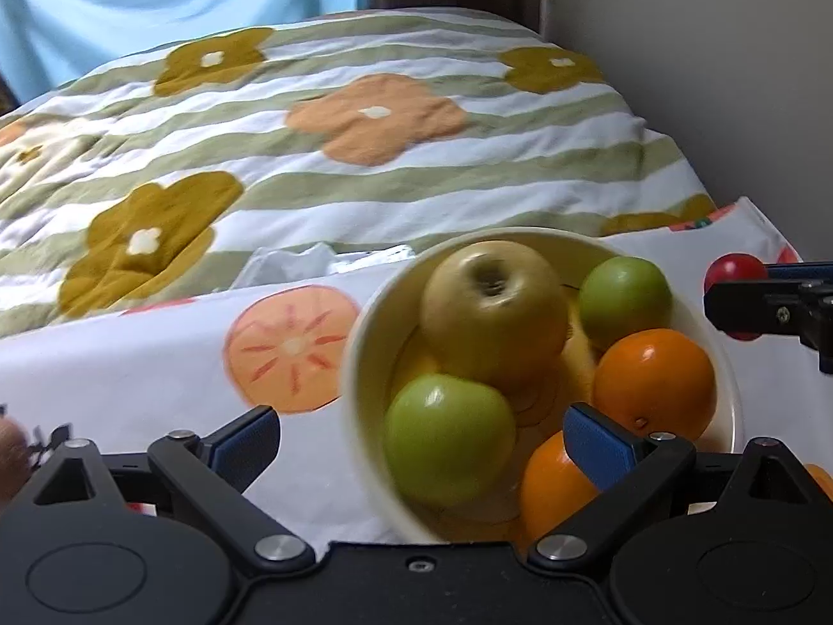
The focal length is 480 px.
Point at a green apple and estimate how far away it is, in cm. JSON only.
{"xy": [449, 432], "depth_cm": 17.7}
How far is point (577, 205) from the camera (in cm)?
60.6
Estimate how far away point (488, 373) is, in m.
0.215
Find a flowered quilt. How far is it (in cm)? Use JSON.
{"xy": [140, 183], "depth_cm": 64.3}
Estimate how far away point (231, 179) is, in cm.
63.2
